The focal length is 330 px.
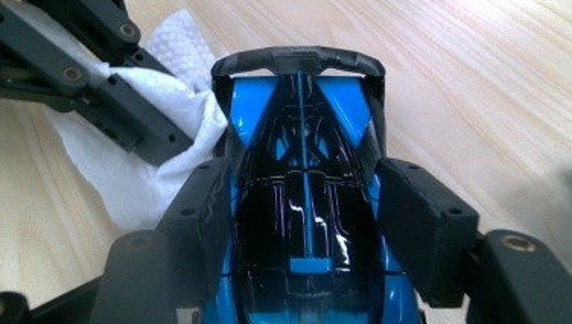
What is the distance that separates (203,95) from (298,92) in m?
0.032

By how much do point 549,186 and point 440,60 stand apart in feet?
0.268

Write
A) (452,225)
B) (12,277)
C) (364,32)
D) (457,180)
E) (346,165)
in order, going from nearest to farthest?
(452,225)
(346,165)
(12,277)
(457,180)
(364,32)

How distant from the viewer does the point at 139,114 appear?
0.109m

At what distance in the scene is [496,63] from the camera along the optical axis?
0.181 metres

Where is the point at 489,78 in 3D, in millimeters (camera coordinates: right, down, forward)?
(106, -44, 175)

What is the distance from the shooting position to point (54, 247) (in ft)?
0.407

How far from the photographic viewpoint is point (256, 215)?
0.087 metres

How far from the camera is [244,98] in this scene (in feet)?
0.375

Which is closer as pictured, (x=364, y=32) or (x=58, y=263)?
(x=58, y=263)

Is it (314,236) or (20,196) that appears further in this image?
(20,196)

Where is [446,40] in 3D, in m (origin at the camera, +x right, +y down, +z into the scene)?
(0.091, -0.069, 0.190)

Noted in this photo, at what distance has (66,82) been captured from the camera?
0.099 m

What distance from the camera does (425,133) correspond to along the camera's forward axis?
0.512 feet

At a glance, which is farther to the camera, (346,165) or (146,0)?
(146,0)

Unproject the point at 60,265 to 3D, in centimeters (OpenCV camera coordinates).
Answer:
(-8.5, 3.9, 12.1)

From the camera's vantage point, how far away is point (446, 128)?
0.158m

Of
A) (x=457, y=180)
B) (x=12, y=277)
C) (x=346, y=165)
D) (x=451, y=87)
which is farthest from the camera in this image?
(x=451, y=87)

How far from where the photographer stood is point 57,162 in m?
0.144

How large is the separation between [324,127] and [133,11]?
6.48 inches

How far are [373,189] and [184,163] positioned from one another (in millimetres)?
60

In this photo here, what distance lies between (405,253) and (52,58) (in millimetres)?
115

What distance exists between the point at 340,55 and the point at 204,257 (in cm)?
8.9
